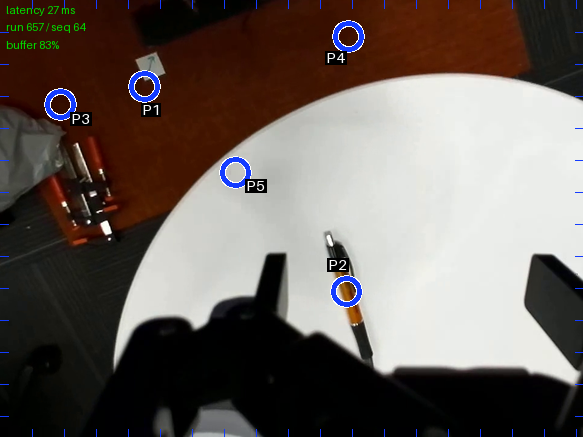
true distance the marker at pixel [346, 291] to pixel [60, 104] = 88 centimeters
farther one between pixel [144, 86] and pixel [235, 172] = Pixel [144, 86]
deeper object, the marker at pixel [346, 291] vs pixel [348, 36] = Pixel [348, 36]
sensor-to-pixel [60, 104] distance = 100 centimeters
